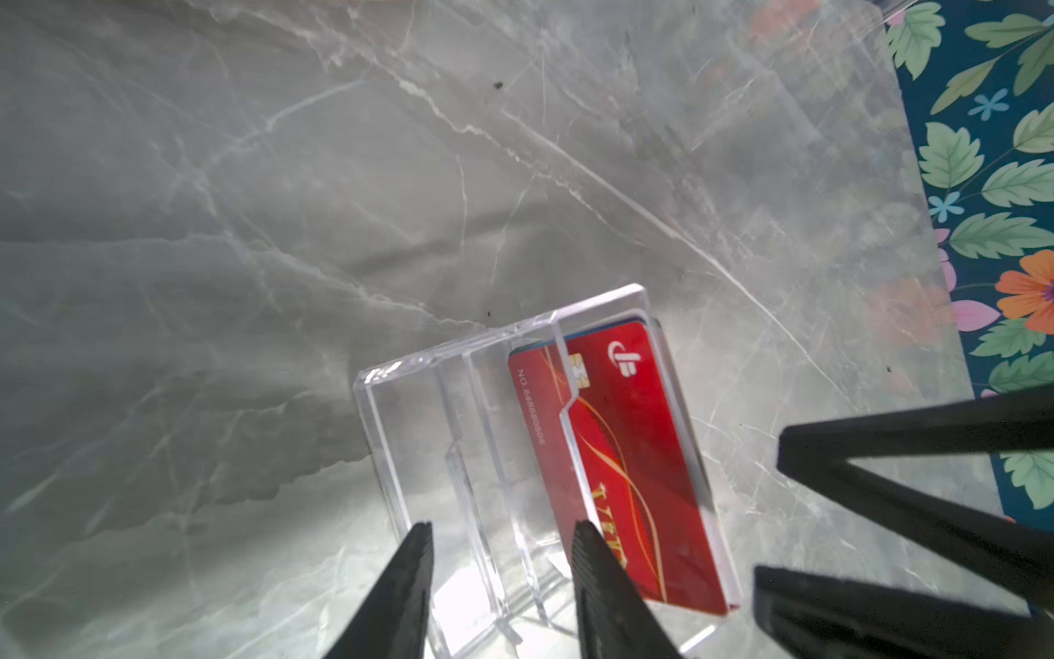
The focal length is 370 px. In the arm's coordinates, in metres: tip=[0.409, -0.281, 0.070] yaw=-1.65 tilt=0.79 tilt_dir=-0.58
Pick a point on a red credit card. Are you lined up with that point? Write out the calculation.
Red credit card: at (649, 513)
Spot straight below the gripper: (438, 498)
Offset right in the image ≈ 0.050 m
Offset up in the image ≈ 0.002 m
Image right, in the arm's axes = (cos(yaw), sin(yaw)) = (cos(-1.65), sin(-1.65)) = (-0.079, -0.997)
Image up, in the arm's axes = (-sin(yaw), cos(yaw)) = (0.997, -0.079)
Move = offset right × image right + offset up × image up = 0.050 × (-0.079, -0.997) + 0.002 × (0.997, -0.079) = (-0.002, -0.050) m
Target = tip + move = (0.409, -0.281) + (-0.002, -0.050) = (0.407, -0.331) m
Length of the move = √((-0.002)² + (-0.050)²) = 0.050 m
Lined up (within 0.02 m)? 0.050 ≥ 0.02, so no
